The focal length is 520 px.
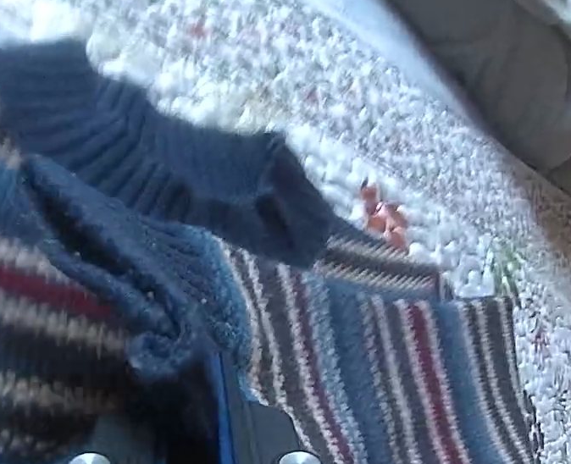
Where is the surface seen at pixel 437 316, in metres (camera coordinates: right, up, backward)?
(0.102, -0.055, -0.332)

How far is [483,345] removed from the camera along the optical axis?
1.157ft

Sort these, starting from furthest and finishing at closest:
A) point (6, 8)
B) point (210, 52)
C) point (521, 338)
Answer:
point (521, 338) → point (210, 52) → point (6, 8)

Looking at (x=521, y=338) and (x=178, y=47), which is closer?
(x=178, y=47)

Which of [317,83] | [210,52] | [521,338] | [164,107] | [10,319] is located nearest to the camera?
[10,319]

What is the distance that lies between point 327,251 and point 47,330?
0.170 metres

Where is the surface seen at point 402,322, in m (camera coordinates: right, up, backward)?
(0.071, -0.053, -0.303)

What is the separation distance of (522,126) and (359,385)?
23.98 inches

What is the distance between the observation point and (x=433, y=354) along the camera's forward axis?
0.312 metres

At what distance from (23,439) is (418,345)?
0.237 meters

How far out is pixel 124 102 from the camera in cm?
22.0

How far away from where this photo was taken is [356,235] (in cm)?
31.6

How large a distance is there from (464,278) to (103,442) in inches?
15.92

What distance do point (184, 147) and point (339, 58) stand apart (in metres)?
0.241

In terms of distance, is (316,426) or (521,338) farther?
(521,338)

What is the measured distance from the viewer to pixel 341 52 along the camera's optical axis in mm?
441

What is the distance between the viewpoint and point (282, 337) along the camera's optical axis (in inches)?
8.79

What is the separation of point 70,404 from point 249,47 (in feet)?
0.874

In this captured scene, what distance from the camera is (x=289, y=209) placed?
0.273 metres

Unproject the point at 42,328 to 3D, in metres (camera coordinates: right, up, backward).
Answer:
(-0.075, -0.031, -0.148)

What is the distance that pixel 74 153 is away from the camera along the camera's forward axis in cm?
18.5

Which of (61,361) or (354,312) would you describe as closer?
(61,361)

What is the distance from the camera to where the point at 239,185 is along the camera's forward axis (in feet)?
0.829
